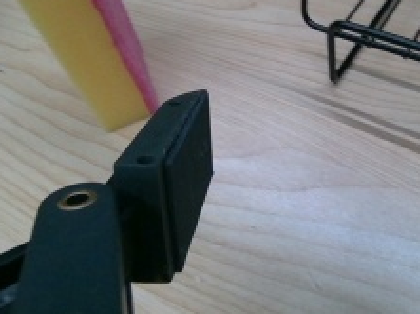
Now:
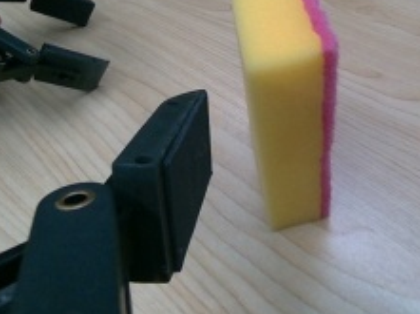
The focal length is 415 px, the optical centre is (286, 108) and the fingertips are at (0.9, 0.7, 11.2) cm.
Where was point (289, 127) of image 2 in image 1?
[59, 8]
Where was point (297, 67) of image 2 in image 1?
out of view
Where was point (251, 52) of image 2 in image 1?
out of view
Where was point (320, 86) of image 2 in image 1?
out of view
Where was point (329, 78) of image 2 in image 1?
out of view
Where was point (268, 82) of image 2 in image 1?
out of view
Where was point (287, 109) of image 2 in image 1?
out of view
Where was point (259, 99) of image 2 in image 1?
out of view
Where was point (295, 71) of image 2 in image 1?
out of view
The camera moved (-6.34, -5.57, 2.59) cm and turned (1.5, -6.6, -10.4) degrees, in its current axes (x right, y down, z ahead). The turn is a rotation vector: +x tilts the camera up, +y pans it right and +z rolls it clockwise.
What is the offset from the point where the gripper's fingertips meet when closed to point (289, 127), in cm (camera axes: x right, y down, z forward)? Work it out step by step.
Same point in image 1: (59, 8)
Lens distortion: small
With the camera's turn undone = (59, 8) rotated by (-1.5, 6.6, 10.4) degrees = (138, -9)
Disparity in x = 138 - 289 = -151 px
Pixels from centre = 138 - 286 = -148 px
Depth = (focal length × move right - pixels from centre × move ahead) / disparity = (415 × (-6.34) - (-148) × 2.59) / (-151) = (-2631.1 - (-383.32)) / (-151) = -2247.78 / (-151) = 14.9 cm
Right of the camera = (x - centre x) × depth / focal length = (289 - 286) × 14.9 / 415 = 0.1 cm
Down from the camera = (y - centre y) × depth / focal length = (127 - 108) × 14.9 / 415 = 0.7 cm
Offset = (right, down, depth) - fingertips = (0.1, 0.7, 14.9) - (0.9, 0.7, 11.2) = (-0.8, 0.0, 3.7) cm
Between the fingers? no
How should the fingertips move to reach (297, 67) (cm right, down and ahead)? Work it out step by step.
Same point in image 1: out of view, so can't triangulate
Depth by eye ≈ 12.7 cm
Right of the camera = (x - centre x) × depth / focal length = (297 - 286) × 12.7 / 415 = 0.3 cm
Down from the camera = (y - centre y) × depth / focal length = (67 - 108) × 12.7 / 415 = -1.3 cm
Offset = (right, down, depth) - fingertips = (0.3, -1.3, 12.7) - (0.9, 0.7, 11.2) = (-0.6, -2.0, 1.5) cm
Between the fingers? no
